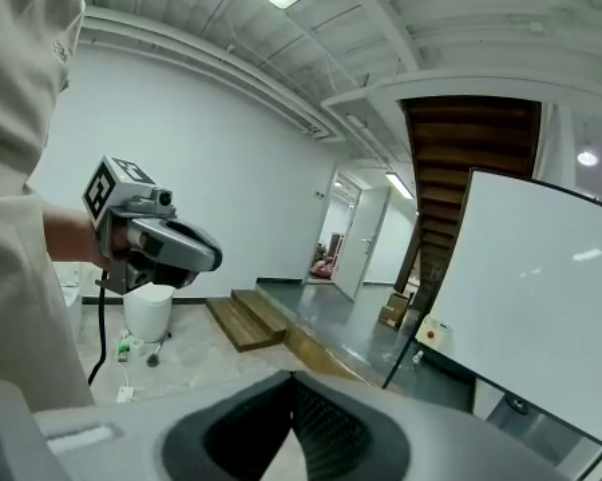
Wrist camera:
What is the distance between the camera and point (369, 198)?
11.8 feet
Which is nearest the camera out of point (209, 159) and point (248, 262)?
point (209, 159)
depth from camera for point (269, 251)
9.0 feet
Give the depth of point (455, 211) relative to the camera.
7.6 feet
